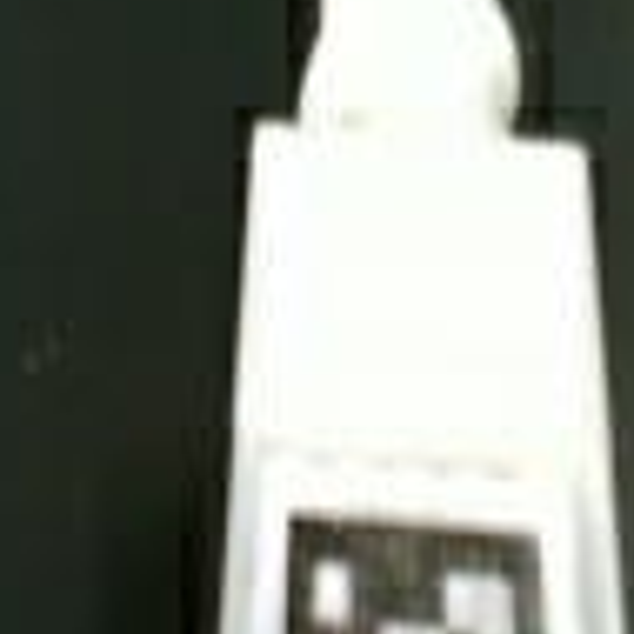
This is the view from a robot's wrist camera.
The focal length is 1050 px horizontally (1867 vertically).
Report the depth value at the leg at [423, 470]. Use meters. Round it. 0.08 m
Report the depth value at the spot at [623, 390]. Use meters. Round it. 0.12 m
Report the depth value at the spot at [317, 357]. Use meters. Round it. 0.09 m
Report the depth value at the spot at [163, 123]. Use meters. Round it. 0.13 m
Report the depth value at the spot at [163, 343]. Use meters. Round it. 0.12 m
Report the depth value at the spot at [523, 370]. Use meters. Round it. 0.09 m
